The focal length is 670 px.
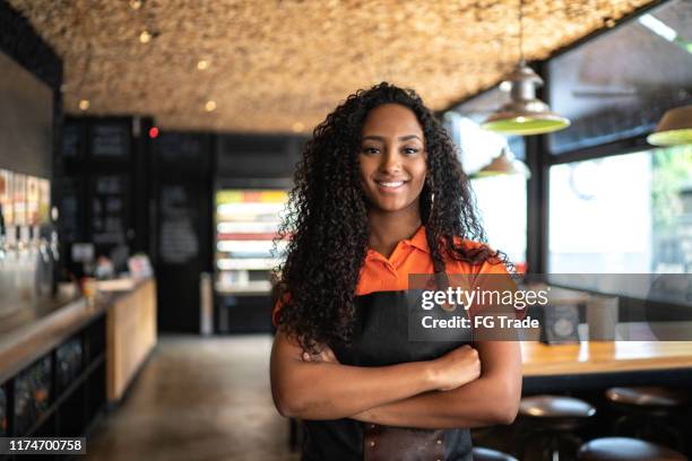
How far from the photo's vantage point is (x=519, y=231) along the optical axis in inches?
255

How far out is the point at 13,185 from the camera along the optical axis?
433 centimetres

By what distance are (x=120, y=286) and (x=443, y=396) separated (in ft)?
18.1

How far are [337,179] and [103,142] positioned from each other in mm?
7724

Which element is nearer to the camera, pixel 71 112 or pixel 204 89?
pixel 204 89

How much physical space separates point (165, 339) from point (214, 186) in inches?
85.4

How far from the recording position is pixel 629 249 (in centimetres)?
489

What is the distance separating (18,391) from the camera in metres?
3.17

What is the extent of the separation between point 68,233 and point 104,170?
91cm

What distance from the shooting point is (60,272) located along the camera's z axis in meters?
5.71

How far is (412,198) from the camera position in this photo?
4.35 ft

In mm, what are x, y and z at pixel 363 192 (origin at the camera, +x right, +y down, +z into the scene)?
(35, -77, 1349)

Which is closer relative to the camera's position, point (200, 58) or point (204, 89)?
point (200, 58)

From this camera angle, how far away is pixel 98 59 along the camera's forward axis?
5488 mm

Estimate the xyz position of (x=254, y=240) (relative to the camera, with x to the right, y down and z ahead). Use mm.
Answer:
(-1297, 137, 9492)

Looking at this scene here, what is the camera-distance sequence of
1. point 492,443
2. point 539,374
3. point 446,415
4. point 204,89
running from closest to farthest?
point 446,415 < point 539,374 < point 492,443 < point 204,89

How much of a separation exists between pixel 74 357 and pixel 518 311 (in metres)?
3.68

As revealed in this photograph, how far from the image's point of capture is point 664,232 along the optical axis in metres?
4.46

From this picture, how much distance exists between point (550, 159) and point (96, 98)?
4.74 meters

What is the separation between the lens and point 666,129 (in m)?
2.90

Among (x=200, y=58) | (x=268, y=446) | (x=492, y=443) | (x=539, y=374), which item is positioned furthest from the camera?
(x=200, y=58)

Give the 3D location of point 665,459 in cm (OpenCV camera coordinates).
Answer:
(112, 81, 235)

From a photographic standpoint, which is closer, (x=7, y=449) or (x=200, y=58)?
(x=7, y=449)
